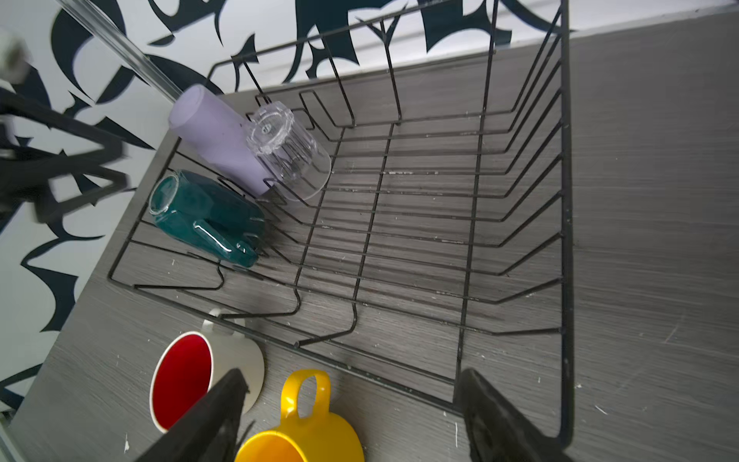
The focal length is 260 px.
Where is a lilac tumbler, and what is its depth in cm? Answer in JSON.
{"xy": [204, 119], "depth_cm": 29.7}
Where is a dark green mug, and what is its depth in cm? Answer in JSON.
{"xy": [196, 209], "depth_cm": 28.1}
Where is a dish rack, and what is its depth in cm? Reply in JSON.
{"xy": [429, 239], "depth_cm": 27.0}
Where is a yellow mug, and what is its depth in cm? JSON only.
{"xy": [316, 438], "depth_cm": 19.6}
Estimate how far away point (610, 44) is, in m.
0.301
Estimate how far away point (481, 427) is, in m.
0.083
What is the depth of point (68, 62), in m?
0.532
